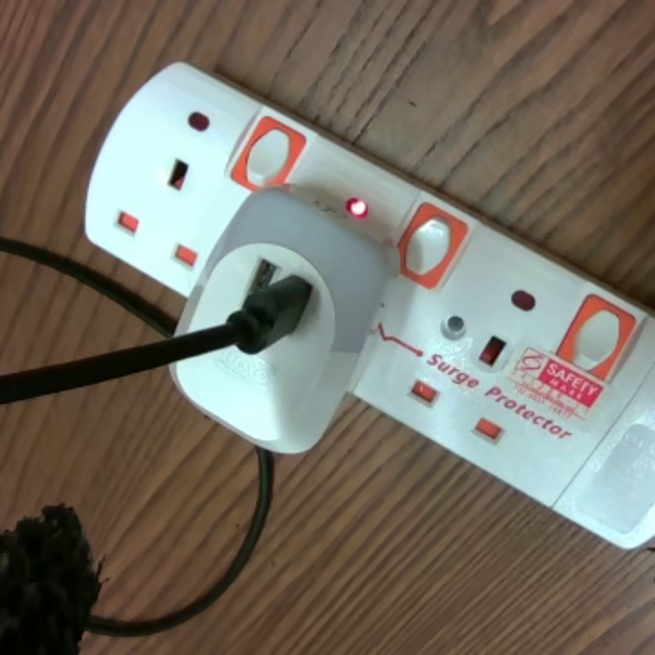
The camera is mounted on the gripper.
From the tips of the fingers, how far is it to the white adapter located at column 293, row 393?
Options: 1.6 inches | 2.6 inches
2.6 inches
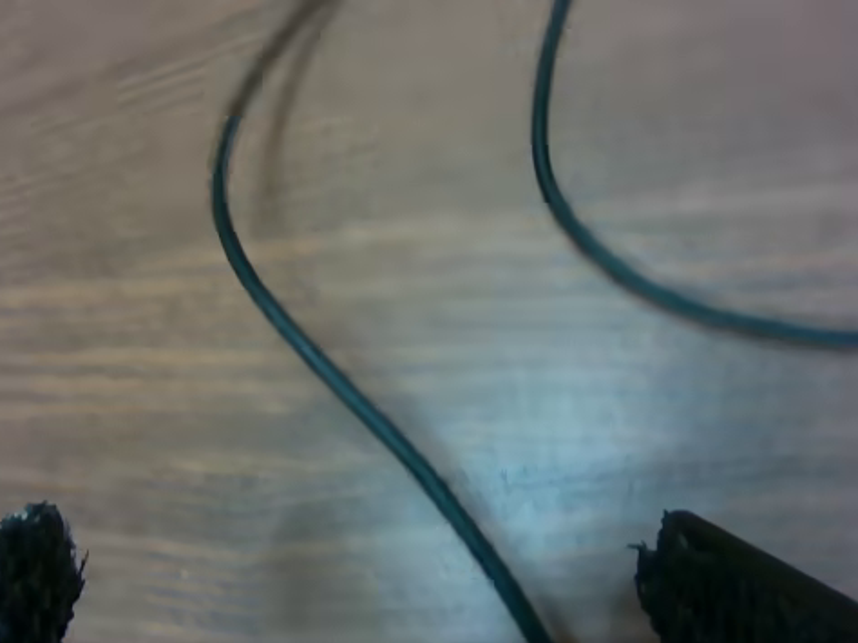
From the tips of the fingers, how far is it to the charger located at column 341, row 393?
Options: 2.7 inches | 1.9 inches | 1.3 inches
2.7 inches
